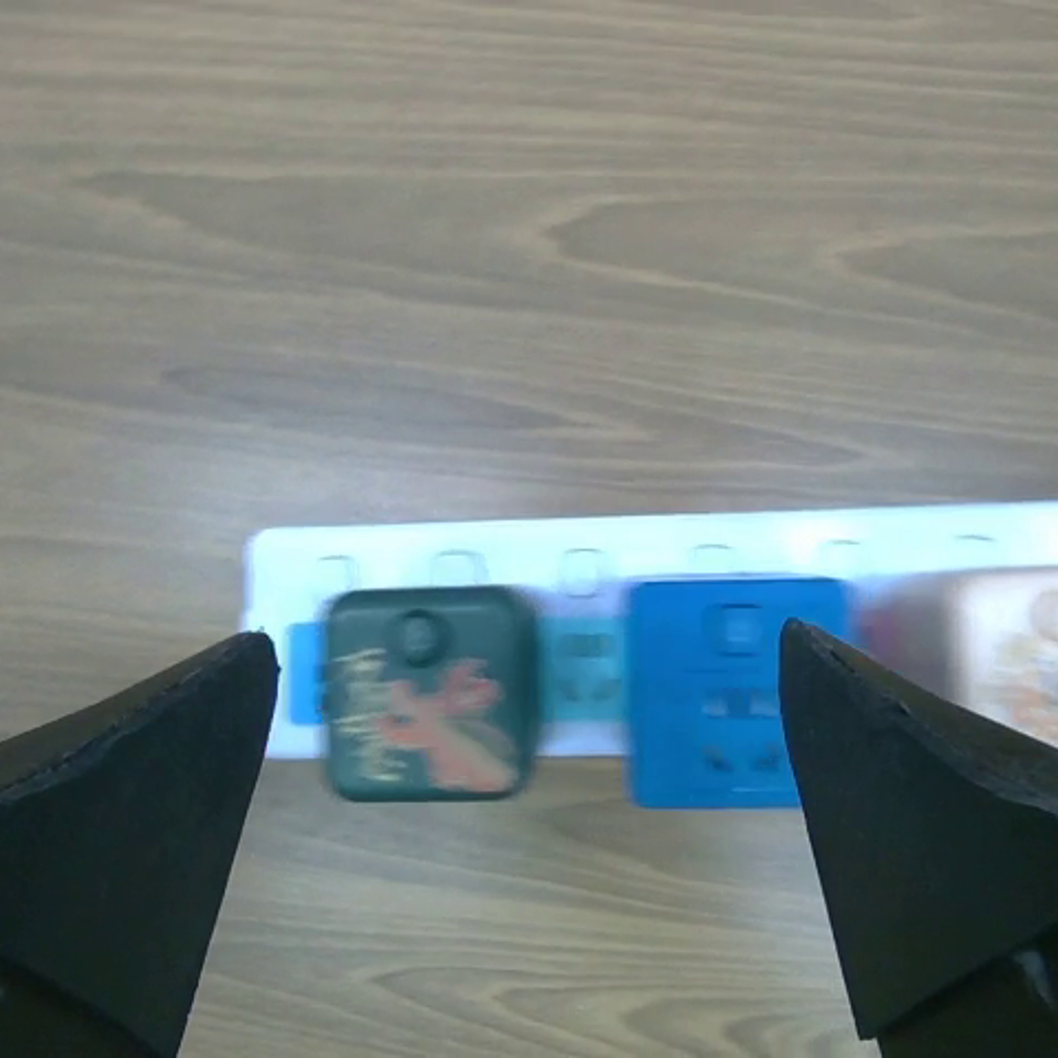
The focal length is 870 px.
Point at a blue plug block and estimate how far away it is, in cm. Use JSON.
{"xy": [699, 638], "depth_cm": 22.4}
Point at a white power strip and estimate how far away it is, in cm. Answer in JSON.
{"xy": [578, 563], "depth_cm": 28.7}
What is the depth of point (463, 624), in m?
0.229
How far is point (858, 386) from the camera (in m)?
0.315
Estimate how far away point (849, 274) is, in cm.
31.8
